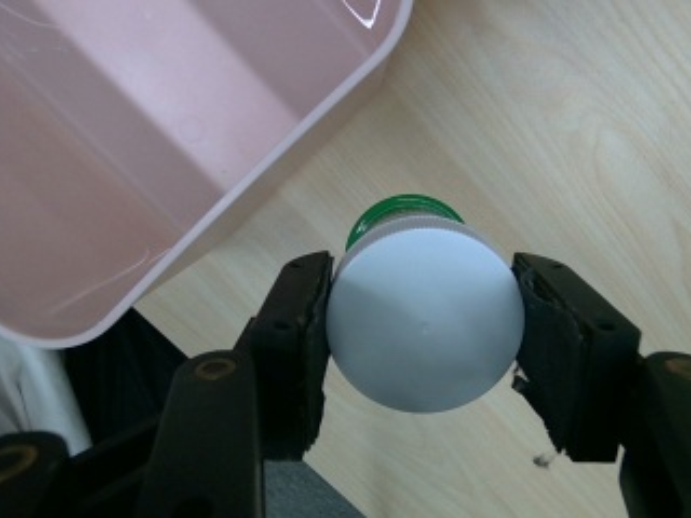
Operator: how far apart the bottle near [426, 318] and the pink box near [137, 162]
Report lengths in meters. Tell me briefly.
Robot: Just about 0.216 m.
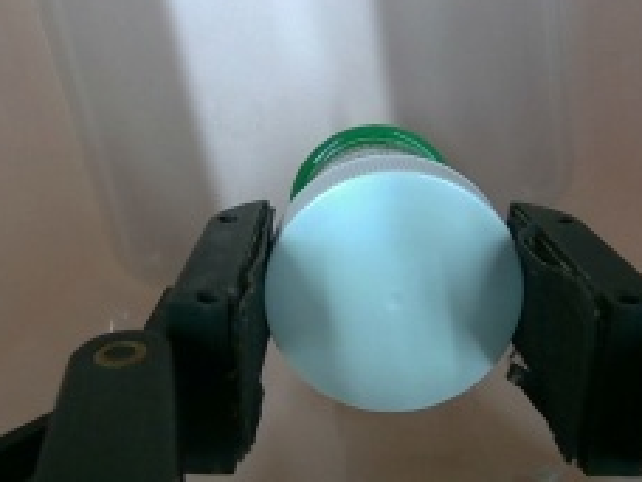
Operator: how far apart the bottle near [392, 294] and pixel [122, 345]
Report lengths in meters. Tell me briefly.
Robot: Just about 0.037 m.
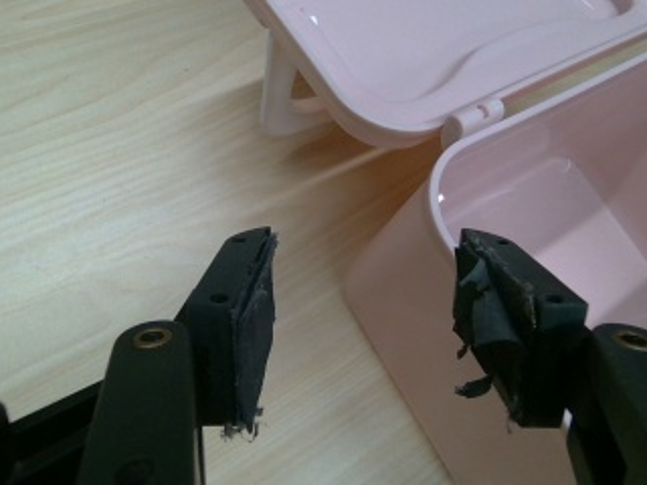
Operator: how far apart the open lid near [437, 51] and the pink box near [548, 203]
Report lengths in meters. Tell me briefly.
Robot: Just about 0.158 m.
